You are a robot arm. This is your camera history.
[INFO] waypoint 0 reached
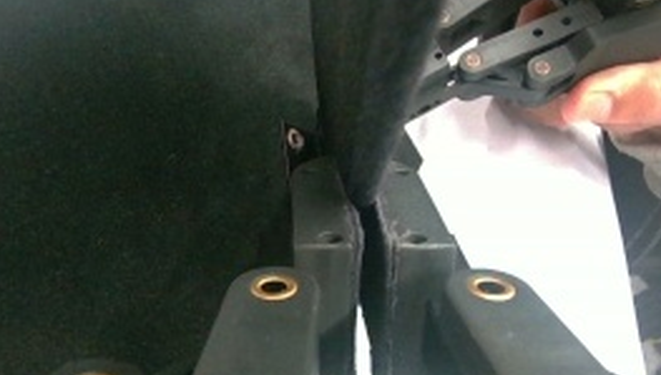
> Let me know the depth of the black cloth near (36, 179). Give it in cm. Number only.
13.3
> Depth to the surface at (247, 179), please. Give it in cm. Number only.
17.0
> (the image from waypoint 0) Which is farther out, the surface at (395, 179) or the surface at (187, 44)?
surface at (187, 44)
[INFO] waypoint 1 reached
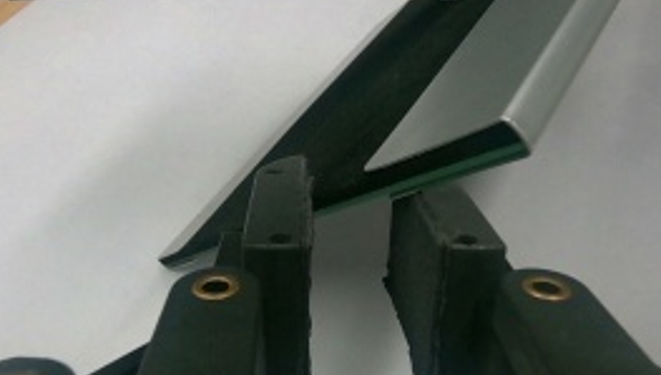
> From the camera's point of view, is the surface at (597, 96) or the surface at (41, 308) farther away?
surface at (597, 96)
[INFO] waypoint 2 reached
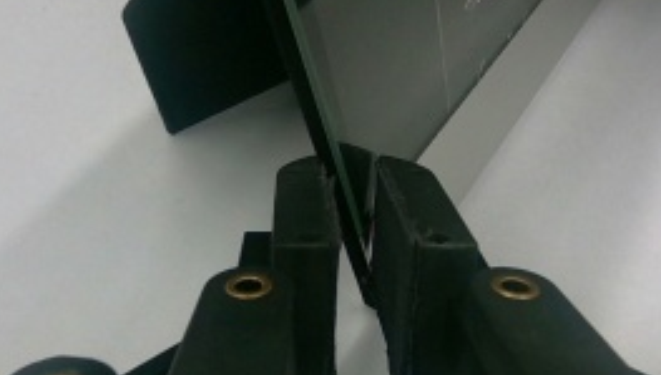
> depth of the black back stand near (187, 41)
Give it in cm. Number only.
15.9
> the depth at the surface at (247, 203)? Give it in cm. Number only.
15.3
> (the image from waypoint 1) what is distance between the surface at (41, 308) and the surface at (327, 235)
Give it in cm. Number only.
10.9
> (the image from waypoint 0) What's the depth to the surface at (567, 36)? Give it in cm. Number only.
18.5
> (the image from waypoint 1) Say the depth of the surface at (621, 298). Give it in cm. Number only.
16.3
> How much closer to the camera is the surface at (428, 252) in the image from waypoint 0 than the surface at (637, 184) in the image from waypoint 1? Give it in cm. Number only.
11.0
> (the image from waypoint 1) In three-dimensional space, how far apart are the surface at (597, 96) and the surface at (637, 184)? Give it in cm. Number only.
5.0
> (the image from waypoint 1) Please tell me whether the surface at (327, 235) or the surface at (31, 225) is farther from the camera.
surface at (31, 225)
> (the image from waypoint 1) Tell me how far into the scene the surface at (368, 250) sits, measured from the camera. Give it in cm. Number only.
19.2
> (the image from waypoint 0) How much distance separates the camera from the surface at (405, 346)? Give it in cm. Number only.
8.5
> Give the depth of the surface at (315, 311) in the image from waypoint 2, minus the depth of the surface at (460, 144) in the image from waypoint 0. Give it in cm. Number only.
-17.2
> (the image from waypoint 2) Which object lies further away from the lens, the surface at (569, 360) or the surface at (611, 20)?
surface at (611, 20)
